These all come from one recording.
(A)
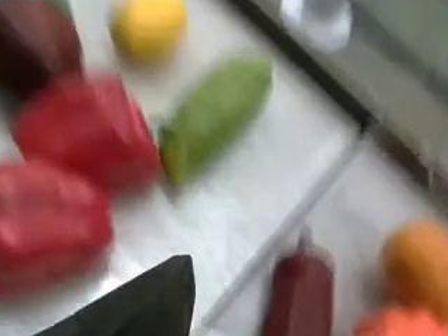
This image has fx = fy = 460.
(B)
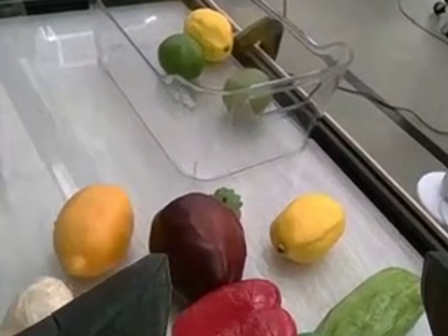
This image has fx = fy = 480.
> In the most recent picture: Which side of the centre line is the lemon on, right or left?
right
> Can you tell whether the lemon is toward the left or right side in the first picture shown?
left
